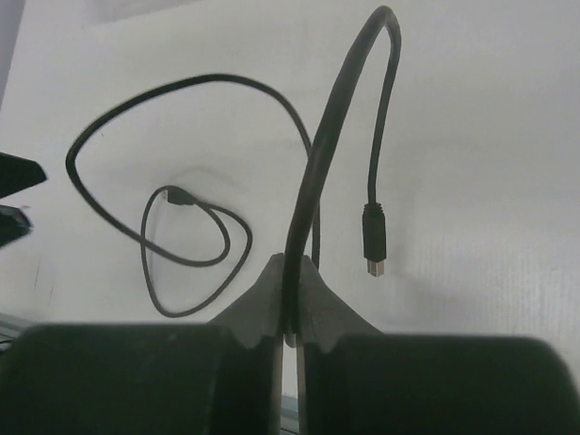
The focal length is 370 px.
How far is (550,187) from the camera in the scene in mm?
274

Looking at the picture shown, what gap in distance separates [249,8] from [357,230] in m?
0.304

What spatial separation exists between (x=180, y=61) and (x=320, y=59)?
0.653ft

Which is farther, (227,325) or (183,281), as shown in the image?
(183,281)

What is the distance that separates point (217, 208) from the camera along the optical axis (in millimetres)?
402

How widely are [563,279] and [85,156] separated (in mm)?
569

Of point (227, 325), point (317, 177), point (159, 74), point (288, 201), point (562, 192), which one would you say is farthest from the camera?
point (159, 74)

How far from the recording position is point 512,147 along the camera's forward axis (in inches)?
11.42

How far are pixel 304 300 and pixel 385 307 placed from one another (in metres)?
0.231

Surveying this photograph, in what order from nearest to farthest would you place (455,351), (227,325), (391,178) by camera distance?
(455,351) → (227,325) → (391,178)

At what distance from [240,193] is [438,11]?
10.12 inches

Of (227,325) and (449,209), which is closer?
(227,325)

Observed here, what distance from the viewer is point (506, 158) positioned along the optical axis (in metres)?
0.290

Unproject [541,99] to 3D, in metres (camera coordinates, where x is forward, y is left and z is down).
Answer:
(0.288, -0.199, -0.093)

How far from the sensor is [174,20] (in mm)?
496

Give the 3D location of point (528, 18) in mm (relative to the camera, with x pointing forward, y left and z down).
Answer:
(304, -198, -165)

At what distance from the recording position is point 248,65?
425 mm

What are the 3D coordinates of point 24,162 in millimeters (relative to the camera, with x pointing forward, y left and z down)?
(230, 166, -34)

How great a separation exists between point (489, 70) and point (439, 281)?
183 millimetres

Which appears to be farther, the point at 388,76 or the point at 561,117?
the point at 388,76

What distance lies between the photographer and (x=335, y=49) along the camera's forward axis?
378 millimetres

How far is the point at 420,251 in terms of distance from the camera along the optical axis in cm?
30.4

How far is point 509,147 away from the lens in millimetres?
291
